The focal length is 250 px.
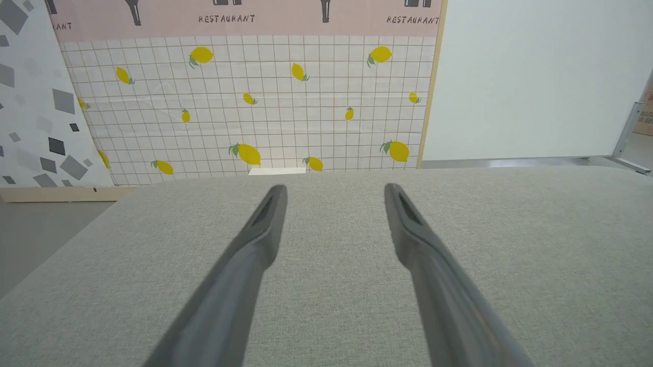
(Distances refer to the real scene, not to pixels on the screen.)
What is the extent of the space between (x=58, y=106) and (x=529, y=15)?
1.817m

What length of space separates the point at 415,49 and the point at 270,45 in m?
0.487

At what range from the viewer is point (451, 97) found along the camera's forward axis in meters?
1.087

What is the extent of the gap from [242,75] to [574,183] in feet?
3.012

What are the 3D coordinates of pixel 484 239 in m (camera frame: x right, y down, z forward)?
(0.194, 0.078, 0.300)

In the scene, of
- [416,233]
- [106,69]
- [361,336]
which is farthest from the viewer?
[106,69]

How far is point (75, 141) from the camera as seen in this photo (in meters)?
0.932

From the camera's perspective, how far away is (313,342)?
0.677 ft

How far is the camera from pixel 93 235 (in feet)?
1.144

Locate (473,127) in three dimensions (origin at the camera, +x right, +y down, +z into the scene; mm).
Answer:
(693, -224, 1155)

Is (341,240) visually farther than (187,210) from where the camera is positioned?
No

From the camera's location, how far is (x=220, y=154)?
98.8 centimetres

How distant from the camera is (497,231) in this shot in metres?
0.313

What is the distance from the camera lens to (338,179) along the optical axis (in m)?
0.461

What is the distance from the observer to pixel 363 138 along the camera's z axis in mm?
978

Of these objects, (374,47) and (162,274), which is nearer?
(162,274)

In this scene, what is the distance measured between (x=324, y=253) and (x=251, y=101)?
29.48 inches

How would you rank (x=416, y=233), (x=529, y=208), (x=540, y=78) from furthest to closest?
(x=540, y=78) > (x=529, y=208) > (x=416, y=233)

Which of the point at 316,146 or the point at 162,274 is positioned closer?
the point at 162,274

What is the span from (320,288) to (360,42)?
80.8 centimetres

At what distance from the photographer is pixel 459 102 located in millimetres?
1097

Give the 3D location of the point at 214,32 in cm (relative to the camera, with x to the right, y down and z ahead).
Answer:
(-35.2, -45.8, 79.1)

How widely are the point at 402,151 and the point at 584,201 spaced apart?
657mm
